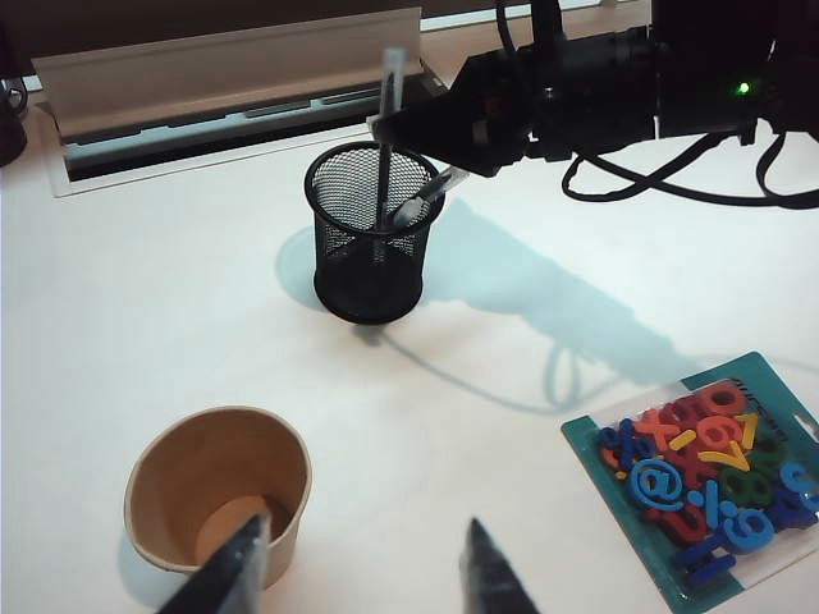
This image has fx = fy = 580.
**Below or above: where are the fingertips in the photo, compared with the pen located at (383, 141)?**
below

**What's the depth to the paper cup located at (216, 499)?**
32.1 cm

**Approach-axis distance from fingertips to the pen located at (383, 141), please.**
28.7 cm

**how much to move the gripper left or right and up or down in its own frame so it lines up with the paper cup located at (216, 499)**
10.4 cm left / 16.8 cm down

